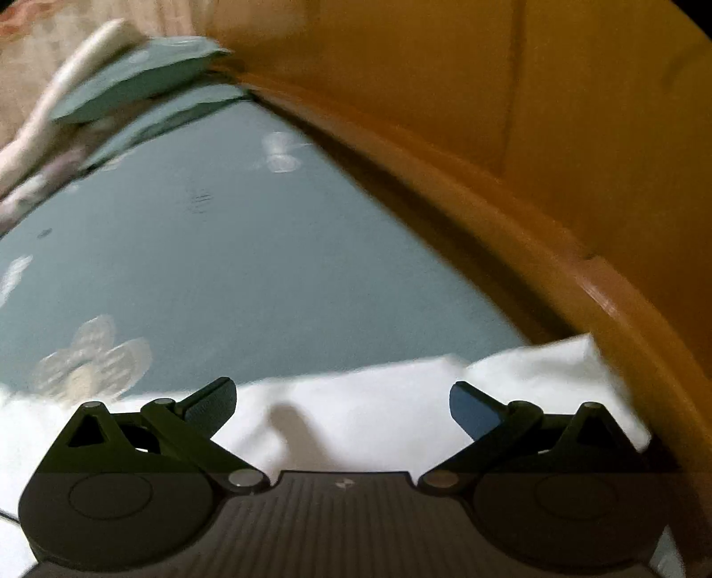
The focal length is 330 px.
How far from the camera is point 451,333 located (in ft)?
0.66

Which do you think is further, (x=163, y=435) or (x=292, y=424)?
(x=292, y=424)

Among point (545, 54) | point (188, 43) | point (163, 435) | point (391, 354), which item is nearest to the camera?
point (163, 435)

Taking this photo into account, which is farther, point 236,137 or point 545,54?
point 236,137

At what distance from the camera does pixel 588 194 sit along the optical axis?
5.25 inches

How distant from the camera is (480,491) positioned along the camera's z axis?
0.162 feet

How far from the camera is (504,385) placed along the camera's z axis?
6.70 inches

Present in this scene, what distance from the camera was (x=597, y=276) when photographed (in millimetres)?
138

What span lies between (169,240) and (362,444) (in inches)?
10.75

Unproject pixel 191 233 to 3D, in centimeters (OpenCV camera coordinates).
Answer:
(-15.8, -7.1, 30.1)

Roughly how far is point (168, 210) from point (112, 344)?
0.19 meters

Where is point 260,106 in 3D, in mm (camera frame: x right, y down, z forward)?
(-176, -394, 559)

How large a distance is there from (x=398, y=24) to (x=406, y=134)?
0.10 metres

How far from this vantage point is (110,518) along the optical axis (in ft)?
0.12

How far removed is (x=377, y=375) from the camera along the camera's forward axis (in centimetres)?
18.7

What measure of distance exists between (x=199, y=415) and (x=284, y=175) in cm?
31.3

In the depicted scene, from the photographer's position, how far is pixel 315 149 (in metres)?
0.38

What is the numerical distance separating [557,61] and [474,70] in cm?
6.2

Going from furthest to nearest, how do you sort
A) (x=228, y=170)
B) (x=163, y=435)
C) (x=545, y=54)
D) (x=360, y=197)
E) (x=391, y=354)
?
(x=228, y=170), (x=360, y=197), (x=391, y=354), (x=545, y=54), (x=163, y=435)

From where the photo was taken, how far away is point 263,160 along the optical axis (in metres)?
0.38

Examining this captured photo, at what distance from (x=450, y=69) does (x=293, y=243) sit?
184 millimetres

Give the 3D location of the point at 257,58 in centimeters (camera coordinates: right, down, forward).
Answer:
(-18.3, -49.2, 51.2)

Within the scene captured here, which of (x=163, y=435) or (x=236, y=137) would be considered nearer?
(x=163, y=435)
